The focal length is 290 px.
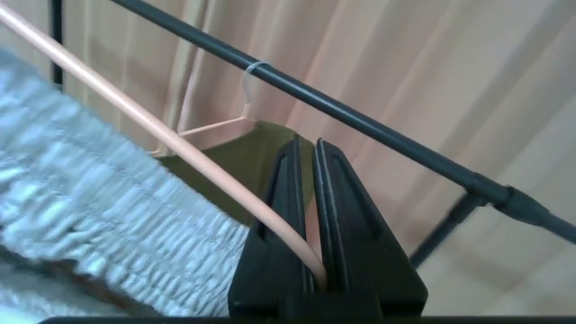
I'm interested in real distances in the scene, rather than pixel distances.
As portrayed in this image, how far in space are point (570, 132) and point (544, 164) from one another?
2.49 inches

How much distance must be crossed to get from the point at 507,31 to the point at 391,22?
16.5 centimetres

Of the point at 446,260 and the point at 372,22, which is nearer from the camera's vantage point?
the point at 372,22

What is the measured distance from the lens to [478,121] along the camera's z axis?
494mm

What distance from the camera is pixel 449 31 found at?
44.0cm

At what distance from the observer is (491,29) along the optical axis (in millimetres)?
425

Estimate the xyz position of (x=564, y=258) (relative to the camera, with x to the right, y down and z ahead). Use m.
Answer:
(0.582, 0.202, 0.598)

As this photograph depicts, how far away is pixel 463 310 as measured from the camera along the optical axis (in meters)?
0.743

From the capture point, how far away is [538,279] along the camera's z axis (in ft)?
2.090

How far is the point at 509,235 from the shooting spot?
0.605 m

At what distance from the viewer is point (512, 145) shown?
50.2 centimetres

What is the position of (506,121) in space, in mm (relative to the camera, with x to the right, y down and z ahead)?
(371, -68, 483)

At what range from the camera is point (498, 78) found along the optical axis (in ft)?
1.490

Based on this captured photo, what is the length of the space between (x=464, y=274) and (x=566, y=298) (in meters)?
0.202

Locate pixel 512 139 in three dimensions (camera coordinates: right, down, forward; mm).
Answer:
(392, -40, 496)

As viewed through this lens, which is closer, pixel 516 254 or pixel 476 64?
pixel 476 64

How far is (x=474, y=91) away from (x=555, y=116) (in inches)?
5.24

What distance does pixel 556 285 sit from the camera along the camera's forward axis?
631 millimetres

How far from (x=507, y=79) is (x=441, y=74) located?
0.320 ft

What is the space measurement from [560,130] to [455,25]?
249 millimetres

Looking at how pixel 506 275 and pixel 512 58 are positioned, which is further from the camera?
pixel 506 275
